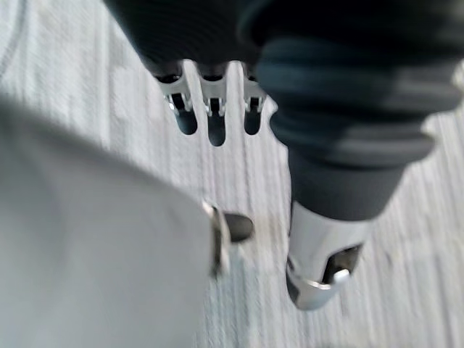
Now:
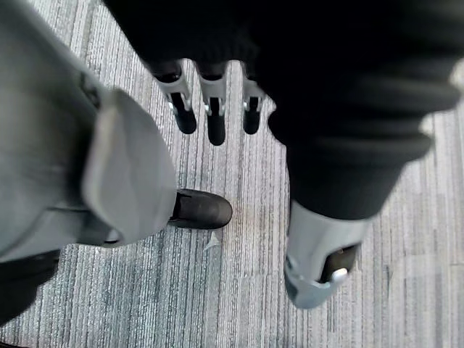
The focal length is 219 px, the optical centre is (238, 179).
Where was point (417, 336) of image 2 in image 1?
[424, 313]
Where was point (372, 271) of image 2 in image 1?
[374, 260]
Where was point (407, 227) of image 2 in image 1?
[401, 216]
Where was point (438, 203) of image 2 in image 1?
[427, 191]
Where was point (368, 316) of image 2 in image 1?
[377, 300]
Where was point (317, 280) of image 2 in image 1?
on the gripper
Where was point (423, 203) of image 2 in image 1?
[413, 193]
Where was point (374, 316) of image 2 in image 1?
[382, 299]
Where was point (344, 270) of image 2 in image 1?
on the gripper
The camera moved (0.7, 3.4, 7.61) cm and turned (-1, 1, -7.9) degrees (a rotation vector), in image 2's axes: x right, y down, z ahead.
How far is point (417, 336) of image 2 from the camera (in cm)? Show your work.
Same point in image 1: (424, 313)
Lens distortion: small
Corrected for the turn = (424, 313) rotated by (1, -1, 7.9) degrees = (396, 329)
Shift in x = 396 - 417 = -21 px
Pixels from centre = 396 - 238 = 158 px
Depth = (focal length * move right - pixels from centre * move ahead) / shift = (219 * 0.7 - 158 * 7.61) / (-21) = (153.3 - 1202.38) / (-21) = -1049.08 / (-21) = 50.0 cm
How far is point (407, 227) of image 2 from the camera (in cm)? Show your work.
Same point in image 1: (401, 216)
Lens distortion: small
Corrected for the turn = (401, 216) rotated by (1, -1, 7.9) degrees = (388, 233)
Shift in x = 388 - 407 = -19 px
Pixels from centre = 388 - 238 = 150 px
Depth = (focal length * move right - pixels from centre * move ahead) / shift = (219 * 0.7 - 150 * 7.61) / (-19) = (153.3 - 1141.5) / (-19) = -988.2 / (-19) = 52.0 cm
